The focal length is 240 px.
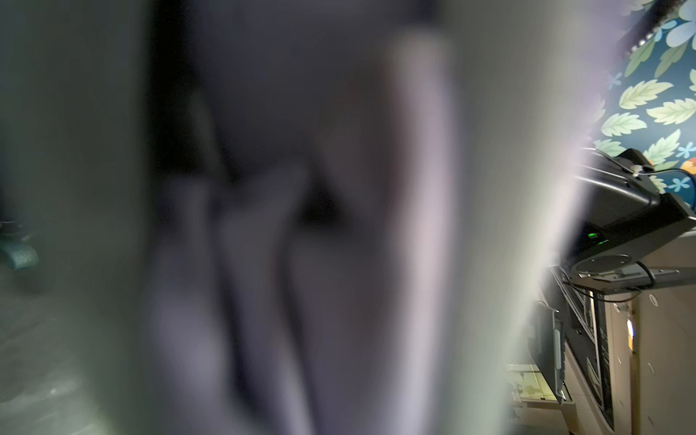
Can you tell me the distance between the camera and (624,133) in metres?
0.556

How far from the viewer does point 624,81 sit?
0.518 m

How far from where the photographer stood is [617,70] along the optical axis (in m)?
0.509
